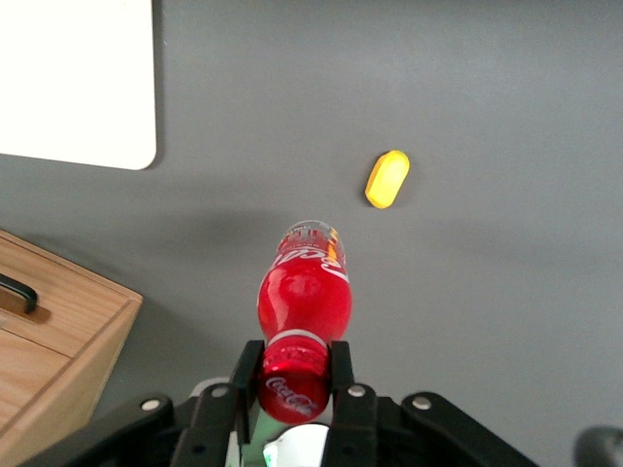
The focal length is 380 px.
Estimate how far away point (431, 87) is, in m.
0.497
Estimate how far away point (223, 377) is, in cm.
67.9
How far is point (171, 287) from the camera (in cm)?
61.2
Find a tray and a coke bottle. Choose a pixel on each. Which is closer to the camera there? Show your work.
Tray: at (79, 88), depth ≈ 49.8 cm
Coke bottle: at (303, 296), depth ≈ 17.1 cm
Comparison: 17.1 < 49.8
Answer: coke bottle
